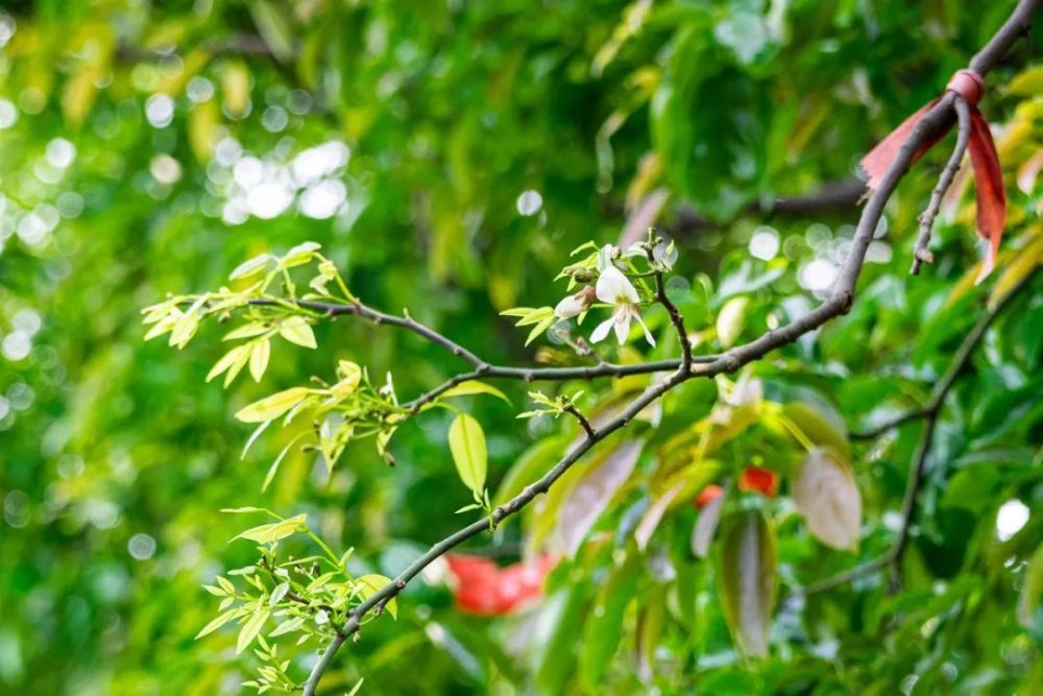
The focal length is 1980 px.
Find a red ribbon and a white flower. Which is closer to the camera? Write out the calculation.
Red ribbon: pixel (978, 162), depth ≈ 119.2 cm
White flower: pixel (621, 307), depth ≈ 101.2 cm
Comparison: 101.2 < 119.2
Closer: white flower
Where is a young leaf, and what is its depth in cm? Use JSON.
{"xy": [748, 579], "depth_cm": 154.0}
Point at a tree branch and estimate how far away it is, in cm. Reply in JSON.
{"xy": [943, 187], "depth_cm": 112.7}
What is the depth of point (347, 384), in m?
1.142
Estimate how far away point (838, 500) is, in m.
1.458
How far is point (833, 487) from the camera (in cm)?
146.4
